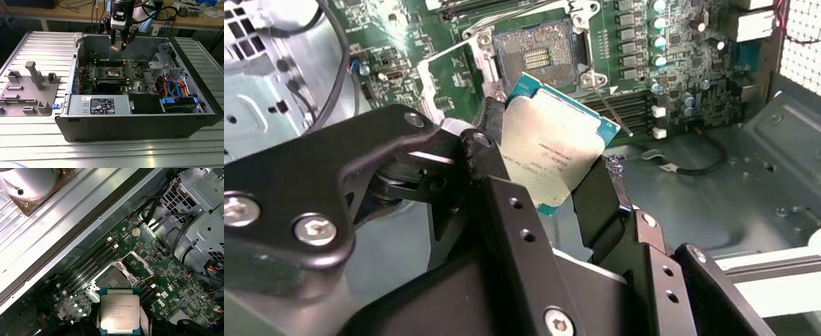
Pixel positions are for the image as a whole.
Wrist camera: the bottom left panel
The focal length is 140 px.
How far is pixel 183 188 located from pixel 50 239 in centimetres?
30.0

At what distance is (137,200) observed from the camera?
262 millimetres

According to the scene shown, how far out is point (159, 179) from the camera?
0.258 metres

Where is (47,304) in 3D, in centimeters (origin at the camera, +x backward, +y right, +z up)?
(-30.8, -14.4, -11.4)

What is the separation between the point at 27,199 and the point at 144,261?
302 millimetres

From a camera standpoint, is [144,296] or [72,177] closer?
[144,296]

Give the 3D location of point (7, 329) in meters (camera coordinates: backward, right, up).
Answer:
(-0.190, -0.145, -0.105)

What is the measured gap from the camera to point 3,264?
1.111 feet

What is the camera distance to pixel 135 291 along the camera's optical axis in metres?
0.153

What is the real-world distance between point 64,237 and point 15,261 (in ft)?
0.847

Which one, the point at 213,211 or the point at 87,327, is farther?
the point at 213,211

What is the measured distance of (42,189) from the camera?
0.310 metres

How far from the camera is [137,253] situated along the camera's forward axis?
30.9cm

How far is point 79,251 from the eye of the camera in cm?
26.1

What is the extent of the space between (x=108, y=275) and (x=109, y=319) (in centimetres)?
16.0

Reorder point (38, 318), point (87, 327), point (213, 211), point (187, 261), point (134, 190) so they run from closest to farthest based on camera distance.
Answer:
point (87, 327), point (134, 190), point (213, 211), point (38, 318), point (187, 261)

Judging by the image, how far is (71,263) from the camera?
30.6 cm
